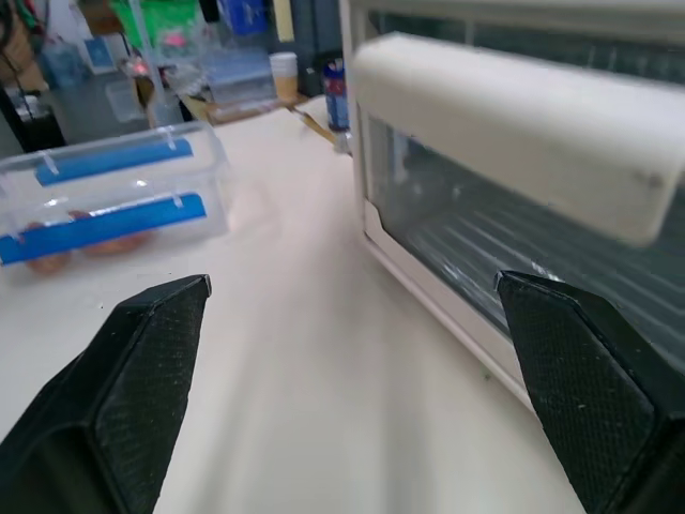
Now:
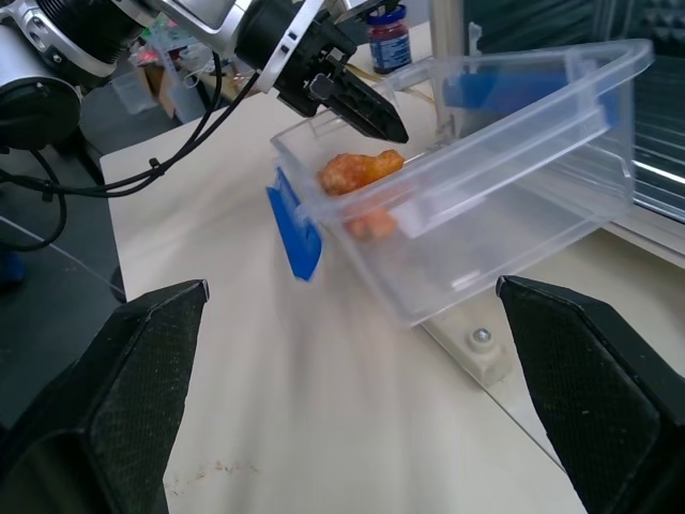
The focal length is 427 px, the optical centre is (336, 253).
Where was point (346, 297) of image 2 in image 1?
hidden
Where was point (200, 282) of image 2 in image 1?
on the gripper
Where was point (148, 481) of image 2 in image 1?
on the gripper
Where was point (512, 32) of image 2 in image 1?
hidden
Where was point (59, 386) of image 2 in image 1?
on the gripper
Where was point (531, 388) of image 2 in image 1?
on the gripper
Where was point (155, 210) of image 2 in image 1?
hidden
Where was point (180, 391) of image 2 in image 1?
on the gripper
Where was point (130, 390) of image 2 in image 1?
on the gripper
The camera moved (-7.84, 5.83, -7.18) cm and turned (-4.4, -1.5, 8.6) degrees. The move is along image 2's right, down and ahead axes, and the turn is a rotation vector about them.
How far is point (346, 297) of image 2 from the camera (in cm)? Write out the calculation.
Same point in image 1: hidden, so can't triangulate
Estimated depth ≈ 30.4 cm
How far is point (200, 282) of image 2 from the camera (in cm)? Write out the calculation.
Same point in image 1: it moves with the camera, so can't triangulate
Estimated depth ≈ 10.0 cm
